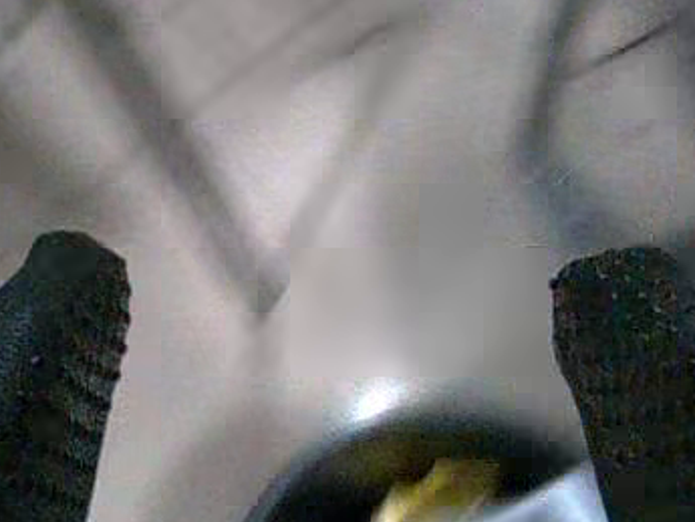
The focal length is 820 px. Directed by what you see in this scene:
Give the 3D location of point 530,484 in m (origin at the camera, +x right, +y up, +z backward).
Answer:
(0.106, -0.129, -0.495)

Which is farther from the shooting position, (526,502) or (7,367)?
(526,502)

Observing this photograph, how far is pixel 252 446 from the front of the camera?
703 mm

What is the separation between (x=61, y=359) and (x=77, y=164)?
0.827 m

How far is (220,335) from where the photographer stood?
0.750 meters

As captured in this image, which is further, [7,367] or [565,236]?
[565,236]

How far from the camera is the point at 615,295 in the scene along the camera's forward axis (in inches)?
3.68

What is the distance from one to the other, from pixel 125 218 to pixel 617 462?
0.768m

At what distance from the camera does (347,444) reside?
491 mm

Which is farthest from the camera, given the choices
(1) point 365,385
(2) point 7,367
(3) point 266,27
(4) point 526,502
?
(3) point 266,27

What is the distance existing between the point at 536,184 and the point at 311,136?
0.744 ft

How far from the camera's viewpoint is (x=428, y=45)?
2.820ft

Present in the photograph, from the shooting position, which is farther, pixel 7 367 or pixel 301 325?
pixel 301 325

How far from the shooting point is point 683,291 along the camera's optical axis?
8.6 cm

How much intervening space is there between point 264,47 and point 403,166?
219 mm

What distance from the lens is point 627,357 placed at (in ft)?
0.294

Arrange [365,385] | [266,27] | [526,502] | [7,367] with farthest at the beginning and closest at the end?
[266,27] → [365,385] → [526,502] → [7,367]

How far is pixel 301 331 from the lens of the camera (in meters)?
0.743

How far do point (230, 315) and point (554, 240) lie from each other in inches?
11.90

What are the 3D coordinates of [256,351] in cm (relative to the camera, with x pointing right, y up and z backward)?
(-8.1, -8.1, -74.0)

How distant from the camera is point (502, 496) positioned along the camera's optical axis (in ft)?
1.649

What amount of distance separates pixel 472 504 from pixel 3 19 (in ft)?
2.646

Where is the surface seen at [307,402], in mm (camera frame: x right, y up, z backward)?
(-35, -121, -715)
